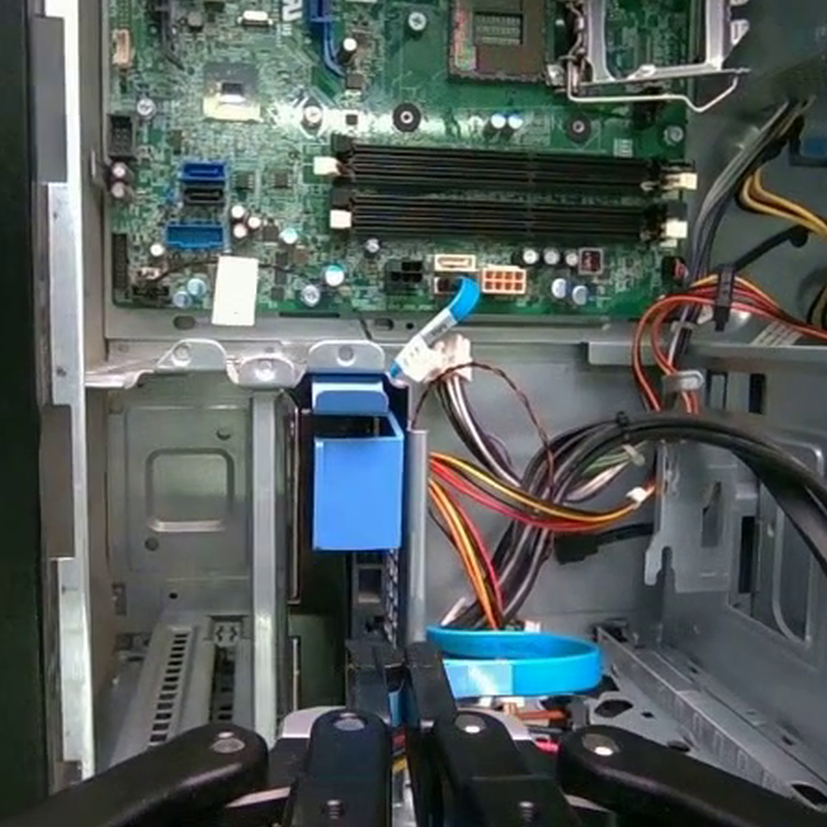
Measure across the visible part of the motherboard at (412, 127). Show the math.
Actual size ≈ 24.2 cm
Endpoints: (106, 127), (684, 127)
Size in pixels = 684 - 106 = 578 px
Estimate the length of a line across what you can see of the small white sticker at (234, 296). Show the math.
Actual size ≈ 2.3 cm
Endpoints: (232, 324), (238, 257)
Size in pixels = sqrt((238 - 232)^2 + (324 - 257)^2) = 67 px
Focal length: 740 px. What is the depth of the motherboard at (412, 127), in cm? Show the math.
Distance = focal length * actual size / size in pixels = 740 * 24.2 / 578 = 31.0 cm
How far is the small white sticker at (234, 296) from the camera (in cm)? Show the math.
Distance = focal length * actual size / size in pixels = 740 * 2.3 / 67 = 25.4 cm
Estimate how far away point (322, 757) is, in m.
0.101
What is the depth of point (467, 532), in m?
0.263
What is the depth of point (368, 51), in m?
0.299
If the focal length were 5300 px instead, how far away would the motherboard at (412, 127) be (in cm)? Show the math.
Distance = focal length * actual size / size in pixels = 5300 * 24.2 / 578 = 221.9 cm
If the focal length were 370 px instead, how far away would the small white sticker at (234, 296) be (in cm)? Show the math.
Distance = focal length * actual size / size in pixels = 370 * 2.3 / 67 = 12.7 cm
